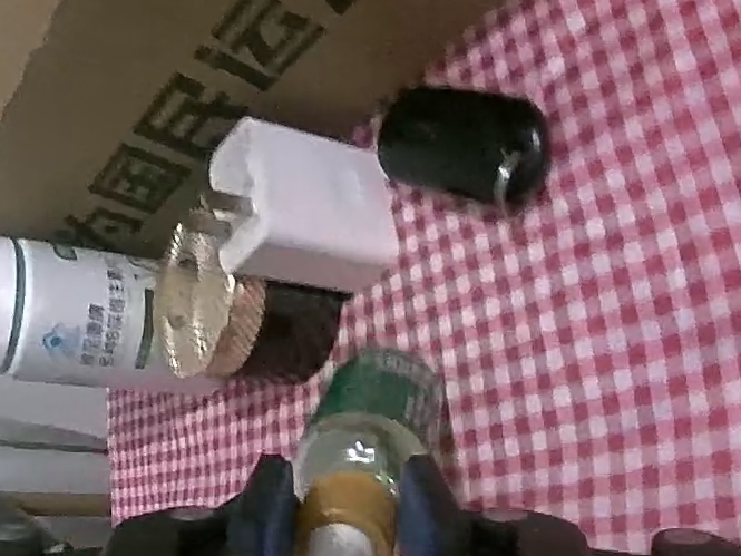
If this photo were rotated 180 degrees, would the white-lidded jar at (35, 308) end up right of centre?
yes
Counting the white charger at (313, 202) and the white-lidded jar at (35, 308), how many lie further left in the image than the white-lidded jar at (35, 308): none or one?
none
